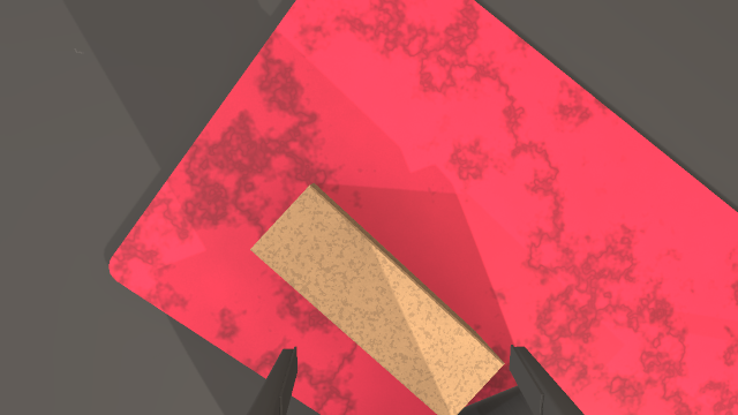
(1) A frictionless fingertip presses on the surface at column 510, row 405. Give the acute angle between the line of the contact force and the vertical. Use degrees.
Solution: 82
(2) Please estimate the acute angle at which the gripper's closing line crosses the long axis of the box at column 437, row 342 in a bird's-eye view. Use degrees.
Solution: 43
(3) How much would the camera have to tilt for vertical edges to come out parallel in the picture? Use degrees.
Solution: 84
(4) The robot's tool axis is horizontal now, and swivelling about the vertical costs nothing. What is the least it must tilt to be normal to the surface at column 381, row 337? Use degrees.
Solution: 90
